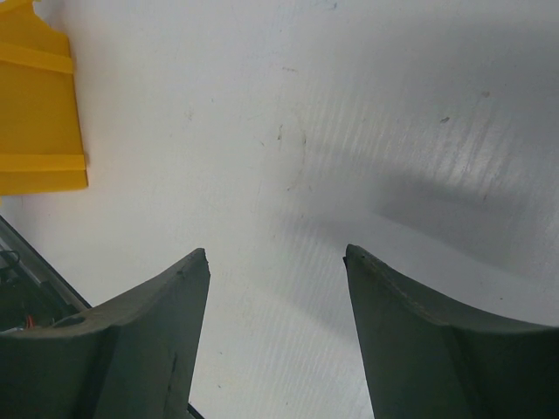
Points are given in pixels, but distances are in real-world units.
Any idea how far pixel [279, 42] is from pixel [153, 130]? Tell me briefly.
About 12.7 cm.
Figure out whether pixel [153, 130] or pixel [477, 138] is nearer the camera. Tell me briefly.
Pixel [477, 138], by the look of it.
Estimate how far from the lens pixel [273, 104] is. Tell me briefly.
Looks like 20.2 cm.
Give the depth of pixel [170, 241] relative to the camera. Tell me briefly.
27.0 cm or so.
pixel [148, 304] or pixel [33, 92] nearer to camera
Answer in a sentence.
It looks like pixel [148, 304] is nearer.
Between pixel [148, 304] and pixel [33, 92], how far is it? Tell me briefly.
approx 30.3 cm
Is pixel [279, 42] at less than 30 cm from the camera?
Yes.
Please give distance of pixel [477, 138] from pixel [170, 241]. Tell me briefly.
roughly 21.9 cm
